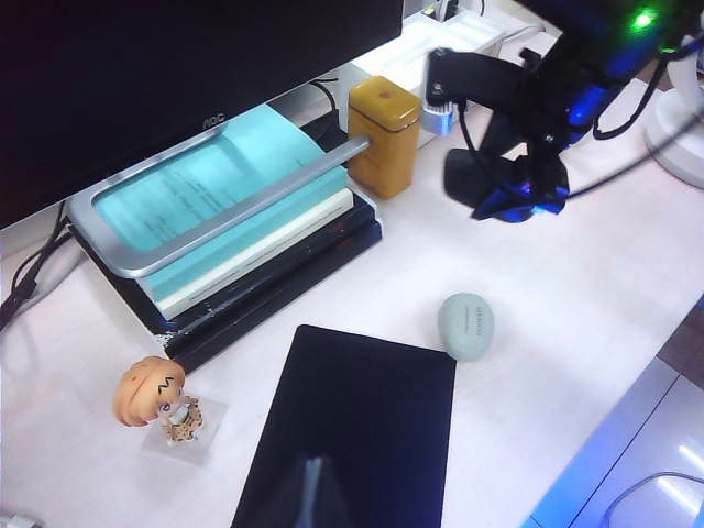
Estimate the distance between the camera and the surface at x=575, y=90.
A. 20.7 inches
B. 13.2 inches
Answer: B. 13.2 inches
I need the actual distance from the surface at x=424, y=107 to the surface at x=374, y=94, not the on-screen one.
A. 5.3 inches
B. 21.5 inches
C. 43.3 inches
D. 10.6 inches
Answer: D. 10.6 inches
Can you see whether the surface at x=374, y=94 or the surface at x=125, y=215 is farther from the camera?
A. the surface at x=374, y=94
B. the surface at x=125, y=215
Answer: A. the surface at x=374, y=94
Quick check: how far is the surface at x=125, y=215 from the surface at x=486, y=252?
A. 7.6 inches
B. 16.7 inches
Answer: B. 16.7 inches
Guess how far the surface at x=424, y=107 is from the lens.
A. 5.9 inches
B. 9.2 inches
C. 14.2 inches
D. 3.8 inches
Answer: C. 14.2 inches
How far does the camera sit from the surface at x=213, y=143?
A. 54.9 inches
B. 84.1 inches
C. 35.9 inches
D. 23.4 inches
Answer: D. 23.4 inches
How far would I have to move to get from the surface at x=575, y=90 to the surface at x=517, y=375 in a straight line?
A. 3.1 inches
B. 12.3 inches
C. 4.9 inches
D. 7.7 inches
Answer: B. 12.3 inches
